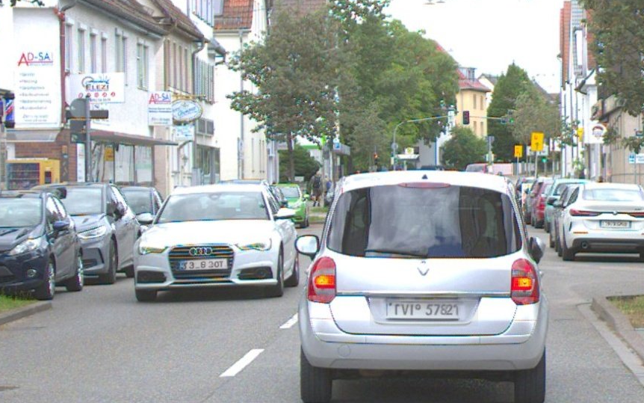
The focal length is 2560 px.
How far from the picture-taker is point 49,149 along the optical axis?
60.1 metres

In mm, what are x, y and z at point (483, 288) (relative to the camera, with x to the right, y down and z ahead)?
(1022, 547, 16246)

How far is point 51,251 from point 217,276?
240 centimetres

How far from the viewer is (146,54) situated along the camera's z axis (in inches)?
2802

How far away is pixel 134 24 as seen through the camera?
68761 mm

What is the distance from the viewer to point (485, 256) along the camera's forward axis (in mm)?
16245

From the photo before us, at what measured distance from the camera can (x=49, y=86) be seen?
60.1 m

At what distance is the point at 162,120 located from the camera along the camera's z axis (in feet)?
241

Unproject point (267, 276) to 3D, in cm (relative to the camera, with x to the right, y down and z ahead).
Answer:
(-69, 93, 3234)

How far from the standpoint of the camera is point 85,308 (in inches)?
1217

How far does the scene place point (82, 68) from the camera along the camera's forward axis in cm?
6011

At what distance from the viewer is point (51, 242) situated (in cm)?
3352

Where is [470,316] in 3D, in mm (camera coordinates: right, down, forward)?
(942, 726, 16233)
